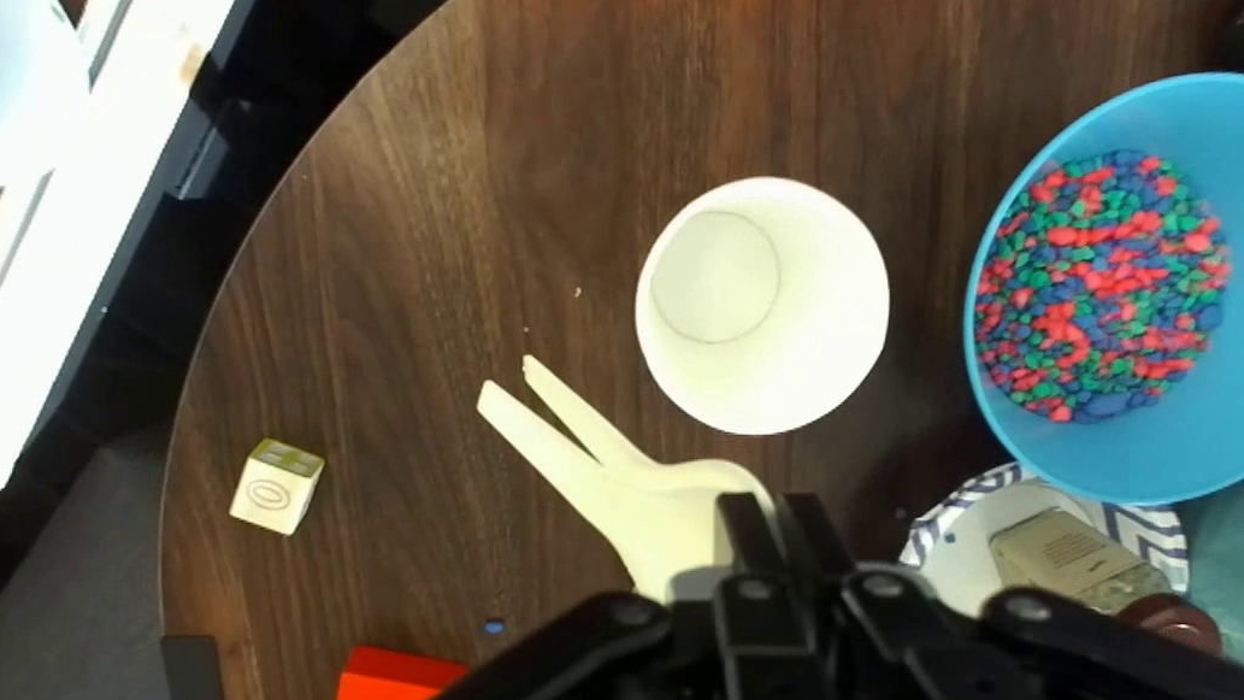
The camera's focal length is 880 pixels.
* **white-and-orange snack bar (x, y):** not in frame
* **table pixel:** (382, 339)
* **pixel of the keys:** can't see any keys
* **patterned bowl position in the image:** (959, 562)
